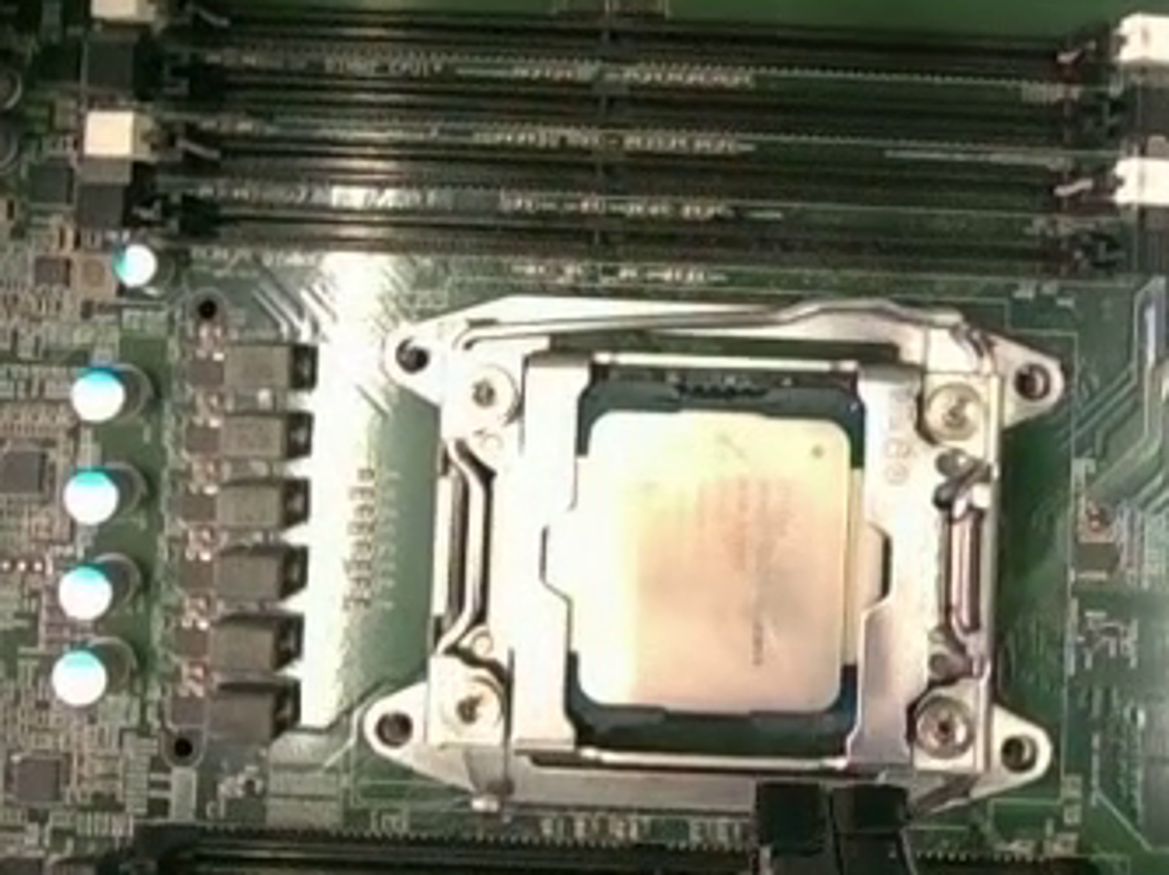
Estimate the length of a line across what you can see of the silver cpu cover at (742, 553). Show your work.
True size ≈ 8.2 cm
Edges: (435, 542), (991, 563)
Size in the image = √((991 − 435)² + (563 − 542)²) = 556 px
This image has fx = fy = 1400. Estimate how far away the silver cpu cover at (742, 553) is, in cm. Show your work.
Distance = focal length × true size ÷ size in the image = 1400 × 8.2 ÷ 556 = 20.6 cm
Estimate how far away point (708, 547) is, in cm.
20.2
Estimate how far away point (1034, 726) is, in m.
0.209
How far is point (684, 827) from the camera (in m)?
0.207
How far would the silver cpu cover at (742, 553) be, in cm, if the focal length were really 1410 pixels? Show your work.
Distance = focal length × true size ÷ size in the image = 1410 × 8.2 ÷ 556 = 20.8 cm
